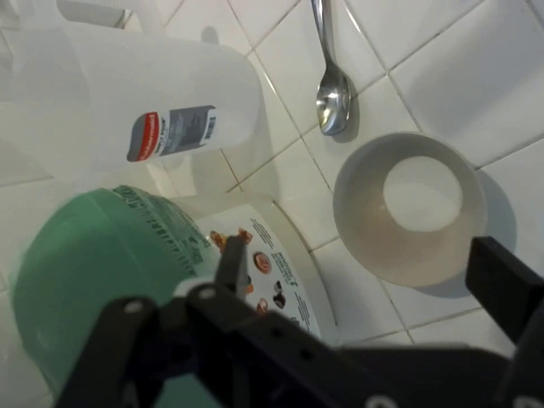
**Question:** Give the depth of the metal spoon @ (334,98) relative to the camera. (in cm) A rough figure will do. Tell me briefly.
**Answer:** 39 cm from the camera.

**Question:** From the camera, how far is the spot at pixel (424,89) (cm)? A rough figure will do. Tell me briefly.
**Answer:** 35 cm or so.

**Question:** Distance between the spot at pixel (460,71) and the metal spoon @ (334,98) please
(in cm) A rough figure will do. Tell me briefly.
**Answer:** Somewhere around 11 cm.

**Question:** Camera distance of the spot at pixel (460,71) (cm)? A rough figure will do. Answer in a sentence.
**Answer:** It's 33 cm away.

**Question:** The spot at pixel (417,122) to the spot at pixel (398,112), how far (cm)? A rough figure will do. Tell me briefly.
**Answer:** Best guess: 2 cm.

